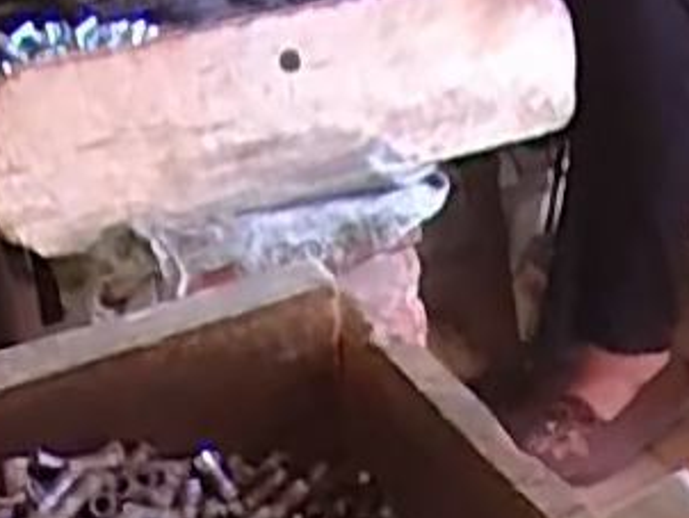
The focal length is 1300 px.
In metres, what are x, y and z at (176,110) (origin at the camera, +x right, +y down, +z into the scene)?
(-0.127, -0.112, 0.984)

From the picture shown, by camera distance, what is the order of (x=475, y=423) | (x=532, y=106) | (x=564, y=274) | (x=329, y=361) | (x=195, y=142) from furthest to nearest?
(x=564, y=274), (x=532, y=106), (x=195, y=142), (x=329, y=361), (x=475, y=423)

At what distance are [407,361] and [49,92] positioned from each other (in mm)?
464

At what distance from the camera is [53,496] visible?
520mm

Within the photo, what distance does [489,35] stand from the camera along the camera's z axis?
42.07 inches

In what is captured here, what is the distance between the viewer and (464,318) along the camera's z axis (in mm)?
1461

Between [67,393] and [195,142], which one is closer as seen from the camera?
[67,393]

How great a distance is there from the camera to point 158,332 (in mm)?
548

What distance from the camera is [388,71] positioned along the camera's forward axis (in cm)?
105.3

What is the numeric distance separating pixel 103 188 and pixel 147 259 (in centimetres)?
6.7

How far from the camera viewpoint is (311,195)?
102.6 centimetres

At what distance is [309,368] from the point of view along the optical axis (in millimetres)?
592

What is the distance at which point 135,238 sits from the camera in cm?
97.6

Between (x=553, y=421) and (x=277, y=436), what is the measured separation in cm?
73.6

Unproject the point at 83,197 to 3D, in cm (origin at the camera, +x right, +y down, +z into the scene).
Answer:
(-20.1, -4.7, 99.6)

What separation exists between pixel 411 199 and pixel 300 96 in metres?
0.121

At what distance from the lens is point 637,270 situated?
125.7cm

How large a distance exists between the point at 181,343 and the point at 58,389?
55mm

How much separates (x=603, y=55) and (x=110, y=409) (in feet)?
2.336

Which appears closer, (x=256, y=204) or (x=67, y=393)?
(x=67, y=393)

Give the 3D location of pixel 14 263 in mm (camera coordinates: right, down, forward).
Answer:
(-258, 3, 1010)

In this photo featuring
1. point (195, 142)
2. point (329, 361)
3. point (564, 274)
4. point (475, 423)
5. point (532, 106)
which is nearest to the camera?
point (475, 423)

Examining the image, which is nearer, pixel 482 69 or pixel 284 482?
pixel 284 482
